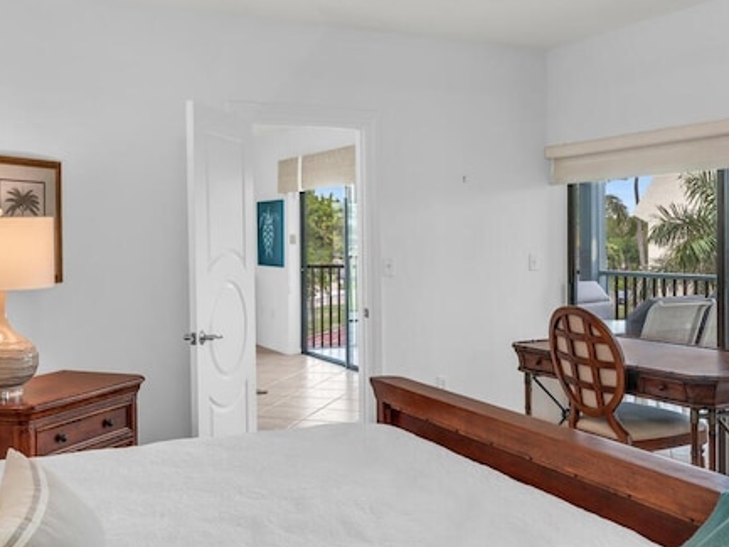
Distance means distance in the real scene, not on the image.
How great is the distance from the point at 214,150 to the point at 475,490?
94.3 inches

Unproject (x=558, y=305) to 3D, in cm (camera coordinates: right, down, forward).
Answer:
(131, 21, 541)

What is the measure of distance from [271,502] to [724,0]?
3.67m

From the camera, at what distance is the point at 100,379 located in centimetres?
337

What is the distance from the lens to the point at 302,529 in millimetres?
1742

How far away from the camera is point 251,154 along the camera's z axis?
13.7ft

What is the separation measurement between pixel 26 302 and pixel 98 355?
0.49 meters

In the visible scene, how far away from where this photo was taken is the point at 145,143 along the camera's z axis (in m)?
3.96

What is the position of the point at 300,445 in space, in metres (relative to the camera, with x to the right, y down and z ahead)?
(-0.19, 0.52, 2.38)

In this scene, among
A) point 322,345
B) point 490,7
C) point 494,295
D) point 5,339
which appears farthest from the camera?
point 322,345

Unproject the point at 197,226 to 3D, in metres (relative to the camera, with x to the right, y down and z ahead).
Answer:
(-0.79, -0.22, 3.68)

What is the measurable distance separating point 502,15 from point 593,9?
1.58 feet

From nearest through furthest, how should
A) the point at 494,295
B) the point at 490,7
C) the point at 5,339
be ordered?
the point at 5,339, the point at 490,7, the point at 494,295

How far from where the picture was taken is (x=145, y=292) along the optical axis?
4002 mm

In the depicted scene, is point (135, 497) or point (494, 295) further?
point (494, 295)

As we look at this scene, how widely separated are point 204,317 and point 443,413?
165 centimetres

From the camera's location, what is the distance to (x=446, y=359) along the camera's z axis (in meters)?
4.99

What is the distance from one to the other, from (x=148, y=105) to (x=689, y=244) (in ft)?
11.2

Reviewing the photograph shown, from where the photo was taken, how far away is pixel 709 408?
3381mm

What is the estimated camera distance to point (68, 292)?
3708 mm

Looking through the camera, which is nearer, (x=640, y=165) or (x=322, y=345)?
(x=640, y=165)

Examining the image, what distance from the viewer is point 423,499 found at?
1.92m

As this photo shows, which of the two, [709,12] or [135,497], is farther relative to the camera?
[709,12]
